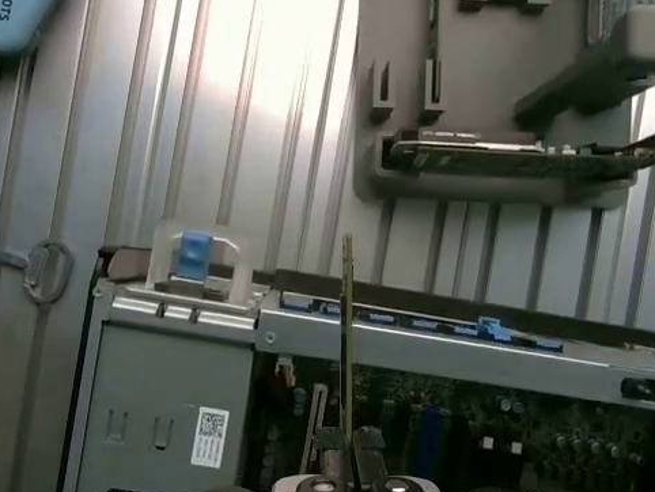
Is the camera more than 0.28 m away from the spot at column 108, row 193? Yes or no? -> Yes
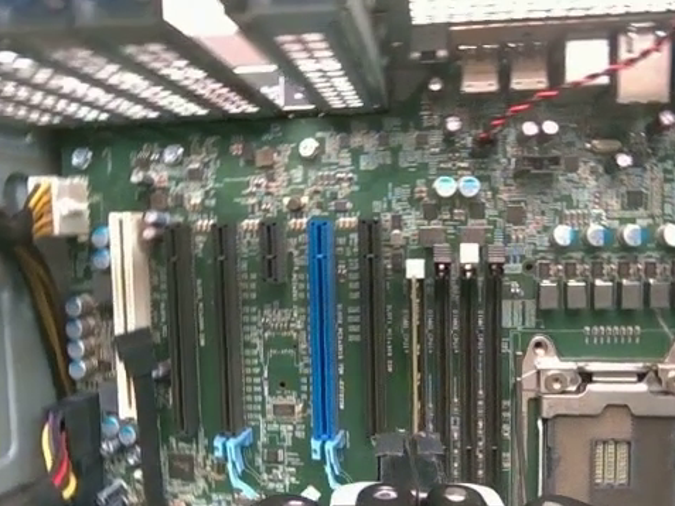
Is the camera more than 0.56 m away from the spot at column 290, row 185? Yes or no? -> No
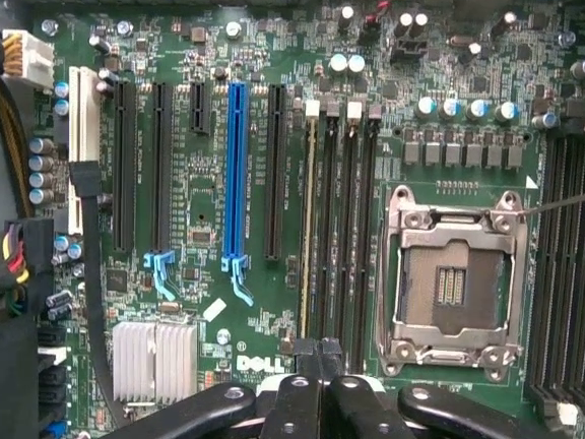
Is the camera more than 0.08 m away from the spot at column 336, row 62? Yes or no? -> Yes
